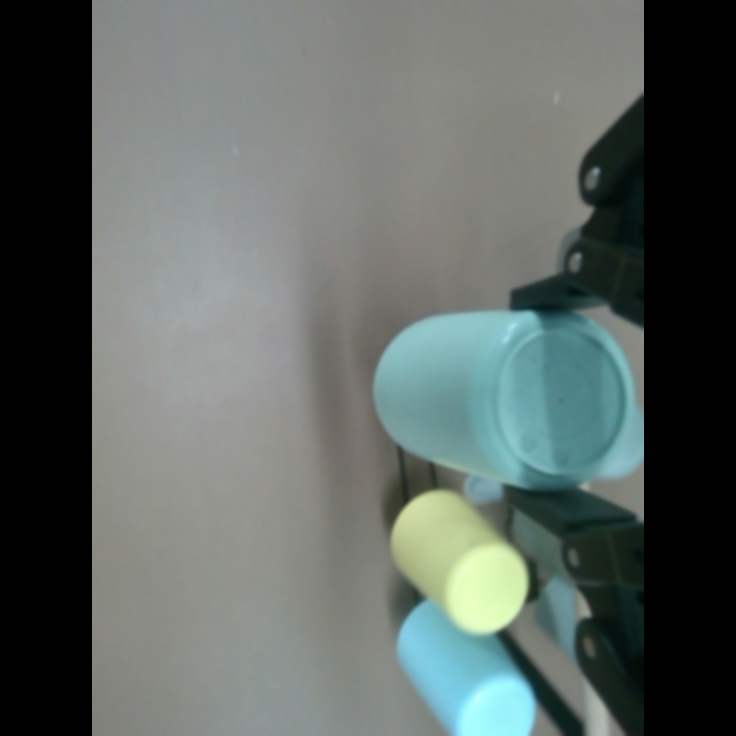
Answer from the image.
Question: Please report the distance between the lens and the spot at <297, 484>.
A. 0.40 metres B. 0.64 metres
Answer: A

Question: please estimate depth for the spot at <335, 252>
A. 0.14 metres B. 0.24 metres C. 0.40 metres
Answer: C

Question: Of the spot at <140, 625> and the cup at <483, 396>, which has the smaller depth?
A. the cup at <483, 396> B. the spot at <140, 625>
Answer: A

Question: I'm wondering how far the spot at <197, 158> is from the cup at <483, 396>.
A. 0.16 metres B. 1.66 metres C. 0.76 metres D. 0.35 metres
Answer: D

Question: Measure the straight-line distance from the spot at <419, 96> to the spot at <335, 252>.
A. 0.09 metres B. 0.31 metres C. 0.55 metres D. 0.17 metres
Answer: D

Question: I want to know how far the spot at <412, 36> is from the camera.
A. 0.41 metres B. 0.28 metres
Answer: A

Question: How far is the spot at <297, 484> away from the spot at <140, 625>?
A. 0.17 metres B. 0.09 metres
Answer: A

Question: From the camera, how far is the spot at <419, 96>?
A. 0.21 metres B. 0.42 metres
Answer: B

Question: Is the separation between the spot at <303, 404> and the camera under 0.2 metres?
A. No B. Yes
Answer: A

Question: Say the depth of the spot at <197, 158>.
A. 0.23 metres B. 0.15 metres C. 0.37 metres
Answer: C

